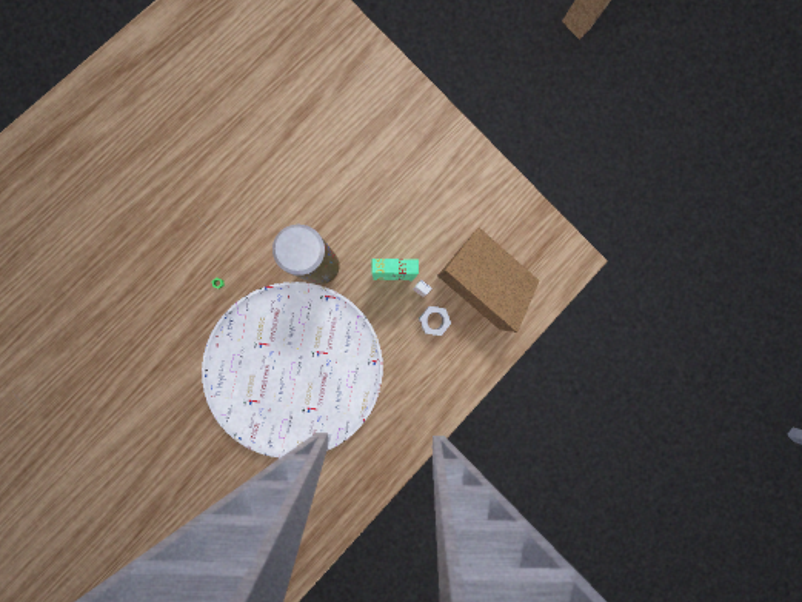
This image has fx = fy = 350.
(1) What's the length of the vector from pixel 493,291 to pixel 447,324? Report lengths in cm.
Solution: 7.8 centimetres
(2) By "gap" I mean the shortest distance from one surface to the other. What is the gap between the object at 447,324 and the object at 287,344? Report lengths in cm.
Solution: 6.4 centimetres
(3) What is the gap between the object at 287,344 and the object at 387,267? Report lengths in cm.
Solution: 4.3 centimetres
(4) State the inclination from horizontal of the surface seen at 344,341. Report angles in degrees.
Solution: 1 deg
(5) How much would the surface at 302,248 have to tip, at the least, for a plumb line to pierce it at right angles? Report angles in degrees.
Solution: 0 deg
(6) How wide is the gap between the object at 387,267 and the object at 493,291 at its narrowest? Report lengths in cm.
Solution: 3.6 centimetres
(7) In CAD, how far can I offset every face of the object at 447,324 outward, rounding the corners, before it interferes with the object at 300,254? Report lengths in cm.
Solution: 13.0 centimetres
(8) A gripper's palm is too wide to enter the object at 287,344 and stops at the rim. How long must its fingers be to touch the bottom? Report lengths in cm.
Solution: 2.0 centimetres
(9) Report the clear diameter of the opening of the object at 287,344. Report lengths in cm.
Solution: 22.6 centimetres
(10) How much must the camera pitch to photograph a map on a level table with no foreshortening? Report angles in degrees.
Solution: 3 deg
